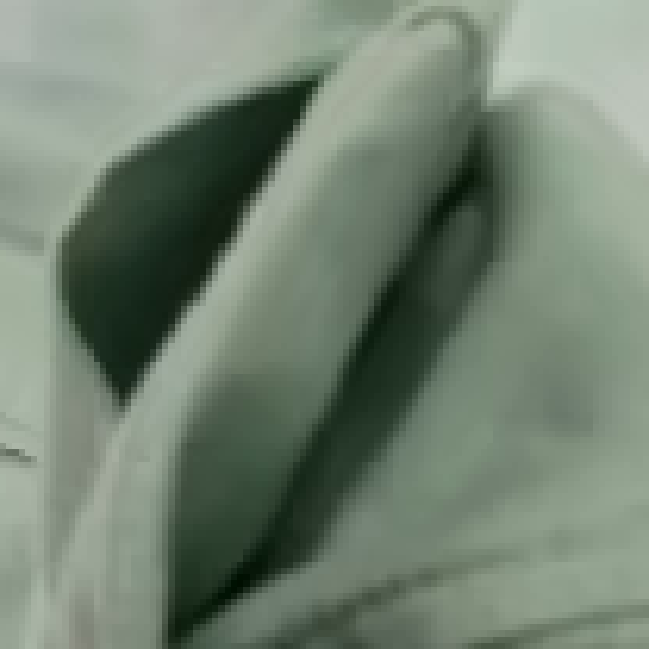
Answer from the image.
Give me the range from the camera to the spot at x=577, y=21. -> 15.1 in
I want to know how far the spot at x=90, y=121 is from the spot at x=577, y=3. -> 5.8 in
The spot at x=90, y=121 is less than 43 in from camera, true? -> yep
